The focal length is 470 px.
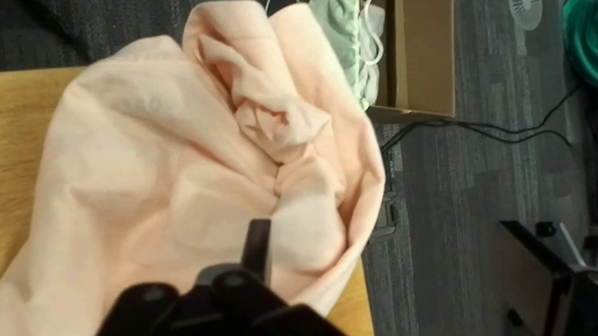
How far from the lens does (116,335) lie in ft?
0.314

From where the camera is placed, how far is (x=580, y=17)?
217.4 centimetres

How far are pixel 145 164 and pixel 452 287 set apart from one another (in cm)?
171.1

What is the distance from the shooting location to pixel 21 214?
0.253 m

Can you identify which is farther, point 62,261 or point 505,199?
point 505,199

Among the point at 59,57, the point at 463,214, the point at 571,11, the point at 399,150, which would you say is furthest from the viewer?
the point at 571,11

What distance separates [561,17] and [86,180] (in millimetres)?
2413

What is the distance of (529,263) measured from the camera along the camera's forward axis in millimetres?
139

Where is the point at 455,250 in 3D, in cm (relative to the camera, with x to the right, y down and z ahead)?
(58.2, 30.8, 176.4)

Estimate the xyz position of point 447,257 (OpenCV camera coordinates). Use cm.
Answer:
(54.4, 33.0, 174.1)

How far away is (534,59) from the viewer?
6.680 feet

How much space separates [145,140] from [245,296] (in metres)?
0.141

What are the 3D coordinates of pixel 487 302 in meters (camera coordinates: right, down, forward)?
(0.731, 0.524, 1.835)

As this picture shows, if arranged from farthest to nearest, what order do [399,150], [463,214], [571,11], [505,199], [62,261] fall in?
[571,11], [505,199], [463,214], [399,150], [62,261]

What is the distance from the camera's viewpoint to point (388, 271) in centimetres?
159.9

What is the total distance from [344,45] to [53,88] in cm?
109.3

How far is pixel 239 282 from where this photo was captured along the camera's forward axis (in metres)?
0.116

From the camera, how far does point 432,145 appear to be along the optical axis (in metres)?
1.707

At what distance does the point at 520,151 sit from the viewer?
197.1 centimetres

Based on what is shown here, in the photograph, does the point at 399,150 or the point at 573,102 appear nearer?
the point at 399,150

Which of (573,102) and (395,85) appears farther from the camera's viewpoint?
(573,102)

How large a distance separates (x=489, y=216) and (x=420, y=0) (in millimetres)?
877

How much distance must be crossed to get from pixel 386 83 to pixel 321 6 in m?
0.463
